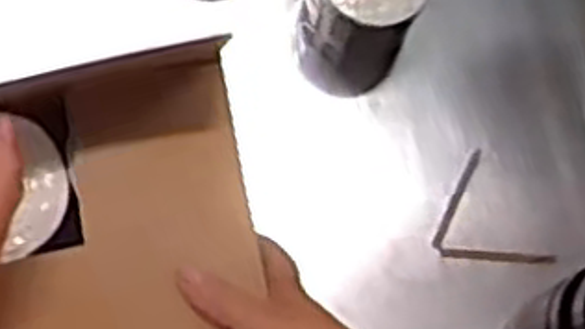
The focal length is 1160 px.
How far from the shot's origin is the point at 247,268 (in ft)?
2.207

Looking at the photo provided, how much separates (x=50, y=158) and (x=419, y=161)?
0.500 meters

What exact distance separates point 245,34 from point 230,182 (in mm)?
491

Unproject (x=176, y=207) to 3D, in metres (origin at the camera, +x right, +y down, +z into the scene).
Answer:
(-0.067, 0.025, 0.675)

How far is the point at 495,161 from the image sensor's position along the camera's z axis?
1.079 metres

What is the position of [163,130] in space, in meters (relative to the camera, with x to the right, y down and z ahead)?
(-0.076, -0.020, 0.683)

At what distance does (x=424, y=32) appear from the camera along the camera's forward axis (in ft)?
3.506

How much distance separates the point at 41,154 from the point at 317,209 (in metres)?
0.520

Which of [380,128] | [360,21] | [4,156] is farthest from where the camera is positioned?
[380,128]

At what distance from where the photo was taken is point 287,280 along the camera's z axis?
683 millimetres

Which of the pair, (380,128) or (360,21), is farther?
(380,128)

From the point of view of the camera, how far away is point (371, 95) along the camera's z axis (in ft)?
3.647

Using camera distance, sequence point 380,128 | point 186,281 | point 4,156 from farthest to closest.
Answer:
point 380,128 → point 186,281 → point 4,156

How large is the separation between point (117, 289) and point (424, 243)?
43.4 cm

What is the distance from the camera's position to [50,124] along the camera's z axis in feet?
2.211

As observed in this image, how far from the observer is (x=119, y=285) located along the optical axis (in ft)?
2.163

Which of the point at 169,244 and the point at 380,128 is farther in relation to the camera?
the point at 380,128

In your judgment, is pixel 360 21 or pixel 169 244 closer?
pixel 169 244

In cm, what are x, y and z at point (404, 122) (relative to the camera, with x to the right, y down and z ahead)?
(10.3, -3.9, 110.1)

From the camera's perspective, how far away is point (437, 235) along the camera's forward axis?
40.52 inches

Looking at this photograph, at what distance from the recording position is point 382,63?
109.2cm

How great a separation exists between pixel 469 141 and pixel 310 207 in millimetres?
183

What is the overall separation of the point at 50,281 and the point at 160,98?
124mm
